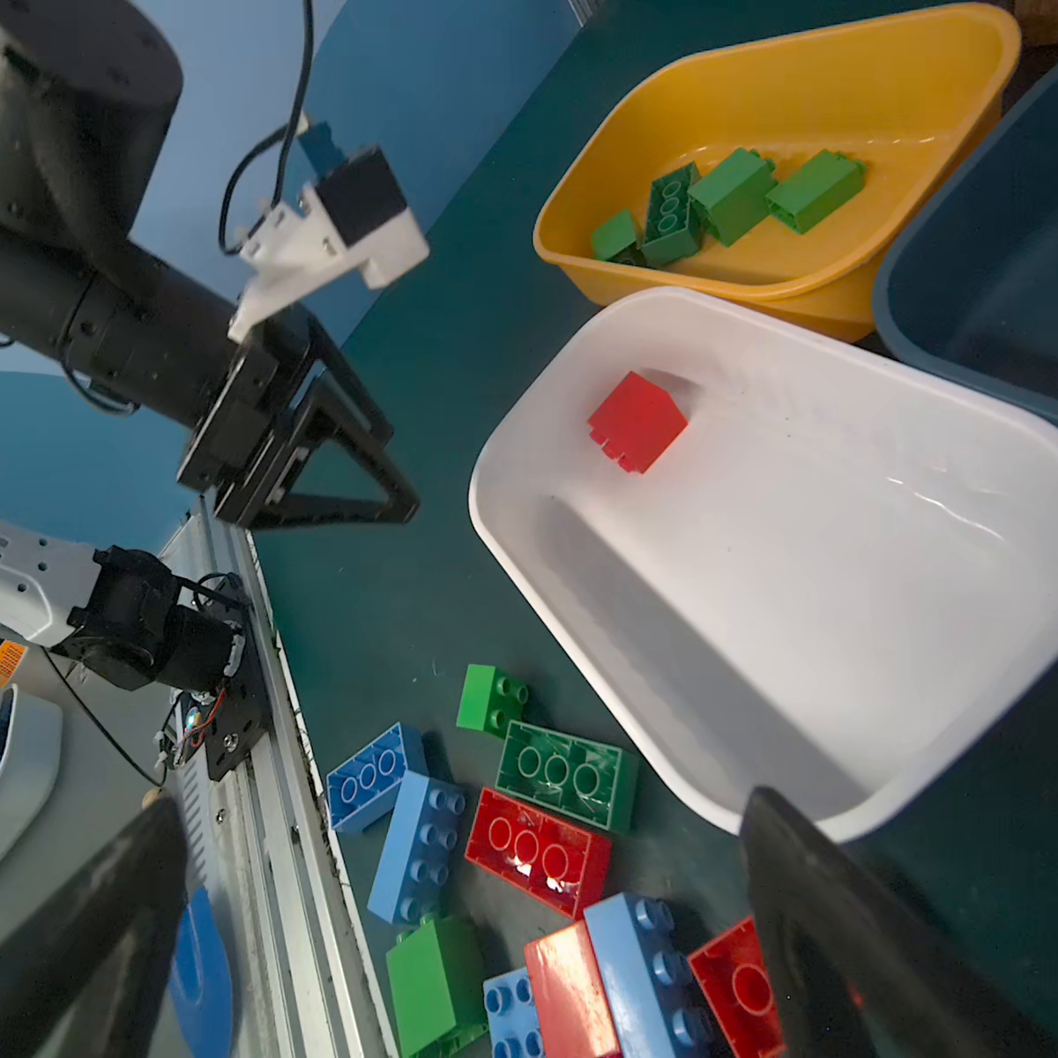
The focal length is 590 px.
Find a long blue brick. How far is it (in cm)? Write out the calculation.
Location: (413, 872)
Endpoints: (385, 843), (449, 860)
Apparent span = sqrt((449 - 385)**2 + (860 - 843)**2) = 66 px
Physical span ~ 3.5 cm
Distance = focal length * physical span / apparent span = 590 * 3.5 / 66 = 31.3 cm
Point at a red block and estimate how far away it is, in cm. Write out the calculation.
Location: (536, 850)
Endpoints: (471, 828), (604, 884)
Apparent span = sqrt((604 - 471)**2 + (884 - 828)**2) = 144 px
Physical span ~ 6.8 cm
Distance = focal length * physical span / apparent span = 590 * 6.8 / 144 = 27.9 cm
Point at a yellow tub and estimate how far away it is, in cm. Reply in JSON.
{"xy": [882, 90], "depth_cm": 32.7}
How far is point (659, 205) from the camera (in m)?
0.421
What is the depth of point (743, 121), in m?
0.407
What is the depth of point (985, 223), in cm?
25.0
